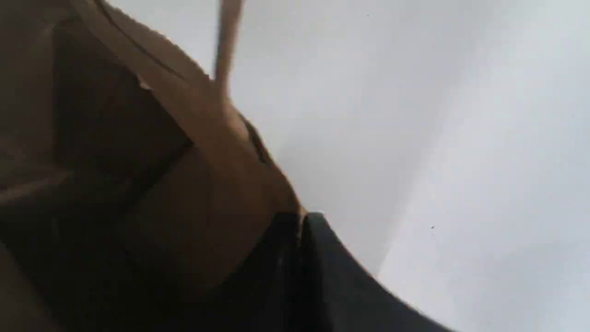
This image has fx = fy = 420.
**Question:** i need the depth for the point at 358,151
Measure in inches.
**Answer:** 13.2

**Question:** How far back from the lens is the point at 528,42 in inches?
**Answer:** 11.0

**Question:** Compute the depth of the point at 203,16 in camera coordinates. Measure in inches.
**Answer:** 14.5

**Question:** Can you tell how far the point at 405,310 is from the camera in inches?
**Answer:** 2.7

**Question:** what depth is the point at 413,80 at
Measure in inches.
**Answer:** 12.6

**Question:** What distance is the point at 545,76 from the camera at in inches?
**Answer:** 10.7

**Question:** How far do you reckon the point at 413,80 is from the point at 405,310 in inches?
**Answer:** 10.7

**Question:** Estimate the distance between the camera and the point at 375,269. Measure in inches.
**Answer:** 12.4

